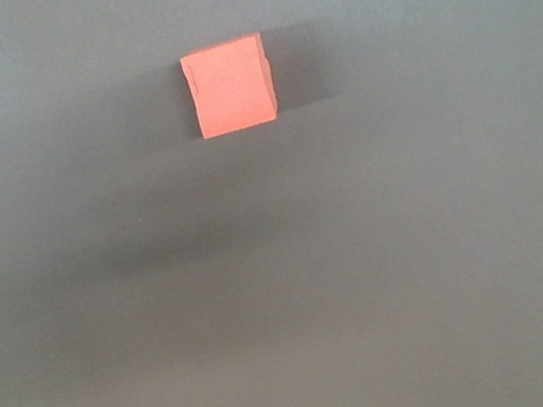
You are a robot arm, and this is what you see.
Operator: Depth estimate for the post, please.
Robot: There isn't a post in this view.
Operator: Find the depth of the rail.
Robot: I can't spot any rail.
Operator: The orange block is how far from the camera?
Robot: 16.3 in
